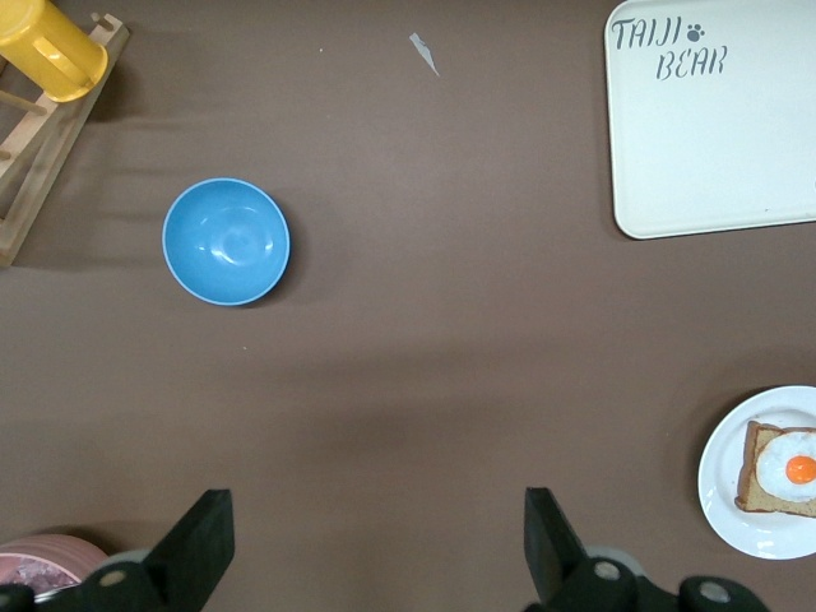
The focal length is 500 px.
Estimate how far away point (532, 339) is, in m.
0.591
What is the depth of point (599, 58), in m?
0.556
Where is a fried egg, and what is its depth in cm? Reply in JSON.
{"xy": [786, 464], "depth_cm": 58.7}
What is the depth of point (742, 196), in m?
0.575
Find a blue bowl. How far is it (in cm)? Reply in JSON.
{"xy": [225, 236], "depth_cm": 55.8}
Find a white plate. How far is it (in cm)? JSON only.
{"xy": [760, 534], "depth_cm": 60.6}
